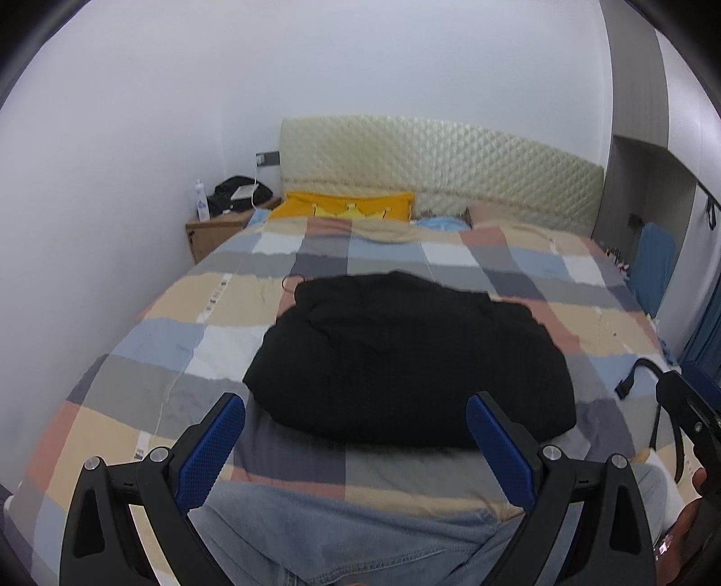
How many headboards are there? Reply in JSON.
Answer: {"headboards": 1}
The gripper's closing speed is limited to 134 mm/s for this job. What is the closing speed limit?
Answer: The closing speed limit is 134 mm/s.
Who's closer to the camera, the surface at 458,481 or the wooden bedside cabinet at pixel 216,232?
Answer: the surface at 458,481
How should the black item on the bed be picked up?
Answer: Pinch a loose fold of its soft fabric and lift it gently.
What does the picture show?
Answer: A bedroom seen past dark gripper jaws with blue pads, with a puffy black item lying on a bed with a multicoloured checked cover.
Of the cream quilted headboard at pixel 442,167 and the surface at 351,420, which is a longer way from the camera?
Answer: the cream quilted headboard at pixel 442,167
